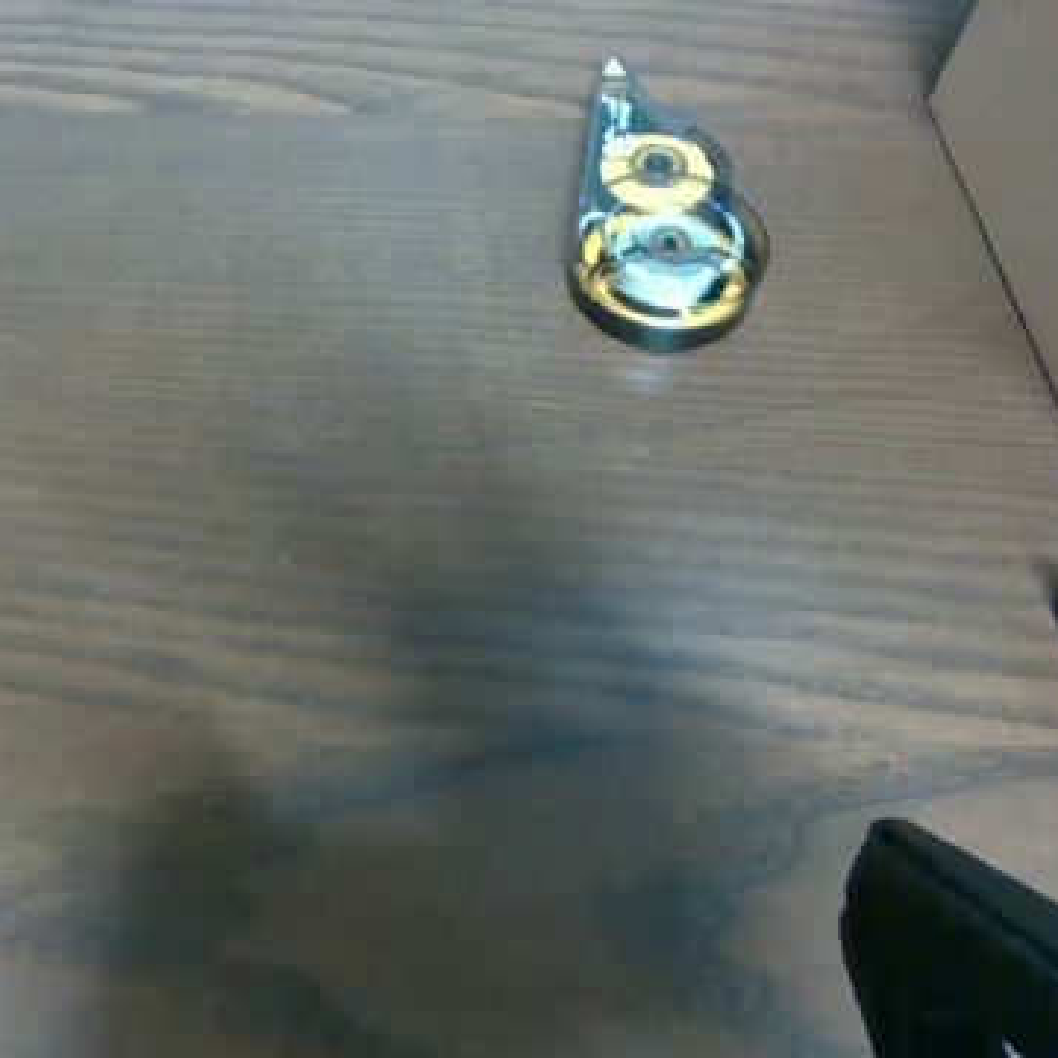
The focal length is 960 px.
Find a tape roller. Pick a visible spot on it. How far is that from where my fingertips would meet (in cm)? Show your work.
Where the fingertips would meet: pixel (390, 868), depth ~ 9.5 cm
Tape roller: pixel (668, 254), depth ~ 22.8 cm
Ahead = object depth - fingertip depth = 22.8 - 9.5 = 13.3 cm
Right of the fingertips ~ 6.5 cm
Down from the fingertips ~ -10.0 cm
Straight-line distance = sqrt(ahead**2 + right**2 + down**2) = sqrt(13.3**2 + 6.5**2 + (-10.0)**2) = 17.9 cm
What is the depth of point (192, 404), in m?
0.225
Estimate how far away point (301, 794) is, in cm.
18.0
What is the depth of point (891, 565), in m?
0.201
